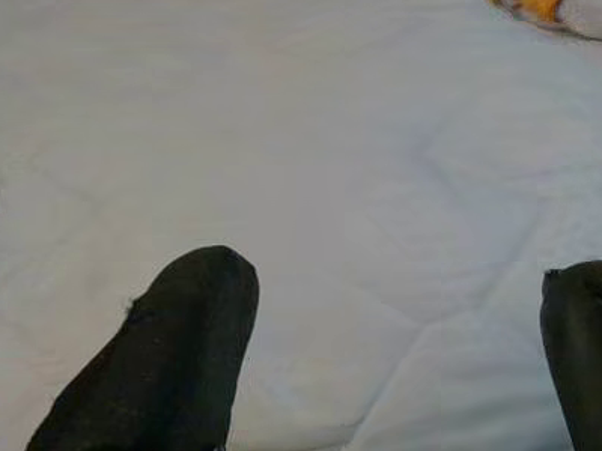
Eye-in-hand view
Is the camera closer to point (489,325) than to point (14,331)? Yes or no?
yes
Depth to point (569,397), please. I need it in millimetres. Digits only.
89
Is it point (59,146) or point (352,322) that's closer to the camera?
point (352,322)
So which is further, point (494,403) or point (369,11)?
point (369,11)
